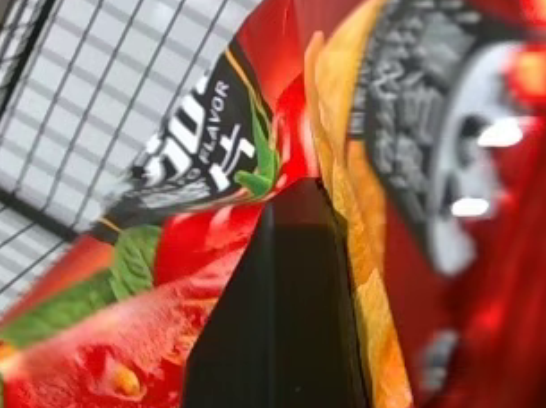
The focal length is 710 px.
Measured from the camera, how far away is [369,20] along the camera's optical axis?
83 mm

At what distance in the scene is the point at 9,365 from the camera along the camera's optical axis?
11.5cm

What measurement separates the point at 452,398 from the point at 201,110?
0.101m

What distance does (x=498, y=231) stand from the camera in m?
0.072

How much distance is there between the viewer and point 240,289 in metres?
0.078

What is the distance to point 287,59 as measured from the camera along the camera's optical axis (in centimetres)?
13.1

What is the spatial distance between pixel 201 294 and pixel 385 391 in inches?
2.14

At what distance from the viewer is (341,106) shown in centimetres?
8.5

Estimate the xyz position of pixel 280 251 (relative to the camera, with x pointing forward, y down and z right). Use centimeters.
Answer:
(7.8, 0.5, 0.1)

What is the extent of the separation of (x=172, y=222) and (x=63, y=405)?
0.037m

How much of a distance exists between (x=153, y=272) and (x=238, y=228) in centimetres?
1.7

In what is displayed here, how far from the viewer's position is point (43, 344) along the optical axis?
4.70 inches

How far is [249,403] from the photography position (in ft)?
0.219

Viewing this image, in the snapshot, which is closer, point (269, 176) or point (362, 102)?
point (362, 102)

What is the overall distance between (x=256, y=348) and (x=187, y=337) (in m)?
0.050

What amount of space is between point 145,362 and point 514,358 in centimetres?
6.5

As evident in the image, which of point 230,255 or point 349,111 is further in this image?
point 230,255

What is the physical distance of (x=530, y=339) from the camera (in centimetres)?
6.8

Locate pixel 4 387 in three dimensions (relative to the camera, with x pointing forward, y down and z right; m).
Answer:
(0.112, 0.029, -0.042)

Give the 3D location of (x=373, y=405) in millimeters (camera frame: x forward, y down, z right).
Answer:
(70, 19, 10)
